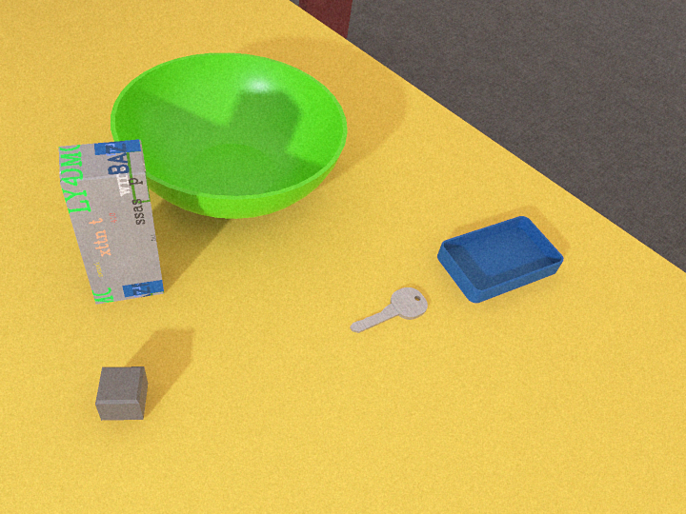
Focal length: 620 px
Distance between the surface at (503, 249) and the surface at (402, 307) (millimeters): 96
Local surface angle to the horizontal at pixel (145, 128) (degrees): 55
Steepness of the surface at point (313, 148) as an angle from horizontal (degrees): 48
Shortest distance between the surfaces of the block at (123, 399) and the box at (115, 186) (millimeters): 55
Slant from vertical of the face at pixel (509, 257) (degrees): 90
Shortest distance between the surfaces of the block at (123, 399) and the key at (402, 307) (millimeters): 120
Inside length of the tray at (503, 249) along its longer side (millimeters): 74
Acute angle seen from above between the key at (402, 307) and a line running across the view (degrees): 31
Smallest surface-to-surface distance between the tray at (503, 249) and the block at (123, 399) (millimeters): 203
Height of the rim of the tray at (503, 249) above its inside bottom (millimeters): 11
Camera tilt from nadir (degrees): 41
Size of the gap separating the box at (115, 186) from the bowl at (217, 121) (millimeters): 16
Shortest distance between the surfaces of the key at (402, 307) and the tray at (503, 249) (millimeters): 28
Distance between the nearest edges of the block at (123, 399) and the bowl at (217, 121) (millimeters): 102
